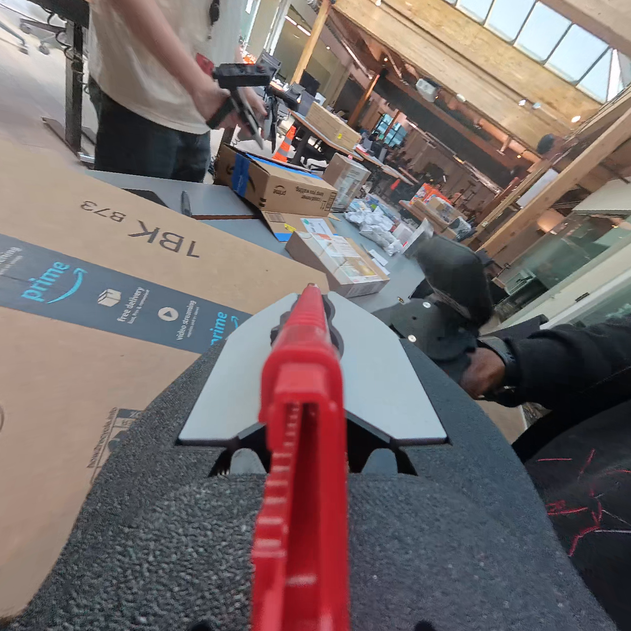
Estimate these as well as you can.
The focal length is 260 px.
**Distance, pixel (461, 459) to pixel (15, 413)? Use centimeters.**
Around 26.3 centimetres, point to point.

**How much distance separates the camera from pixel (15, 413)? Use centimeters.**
It's 17.7 centimetres away.

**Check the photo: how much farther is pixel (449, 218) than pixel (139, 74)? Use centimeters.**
About 250.8 centimetres.

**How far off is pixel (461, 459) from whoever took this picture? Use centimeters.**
The camera is 5.9 centimetres from pixel (461, 459).

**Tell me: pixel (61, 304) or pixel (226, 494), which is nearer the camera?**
Pixel (226, 494), by the look of it.

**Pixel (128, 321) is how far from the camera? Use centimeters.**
Estimated at 26.2 centimetres.

